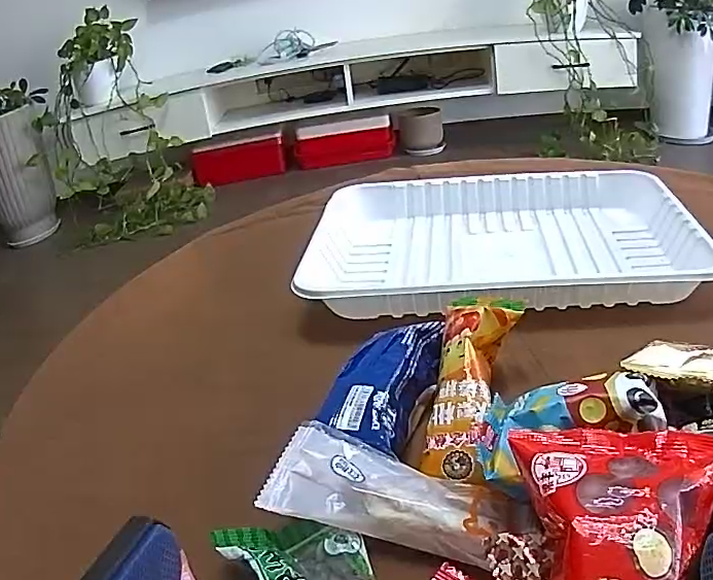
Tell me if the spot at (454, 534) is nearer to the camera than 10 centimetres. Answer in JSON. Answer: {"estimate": false}
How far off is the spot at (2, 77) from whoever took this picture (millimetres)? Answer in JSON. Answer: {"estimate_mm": 2037}
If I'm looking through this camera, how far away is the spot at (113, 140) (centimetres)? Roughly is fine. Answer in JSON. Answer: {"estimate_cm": 196}
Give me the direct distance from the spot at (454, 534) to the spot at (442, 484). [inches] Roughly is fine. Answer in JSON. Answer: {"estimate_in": 1}
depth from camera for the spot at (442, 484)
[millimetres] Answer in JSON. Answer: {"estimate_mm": 264}
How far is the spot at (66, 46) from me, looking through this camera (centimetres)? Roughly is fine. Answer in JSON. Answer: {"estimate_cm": 185}
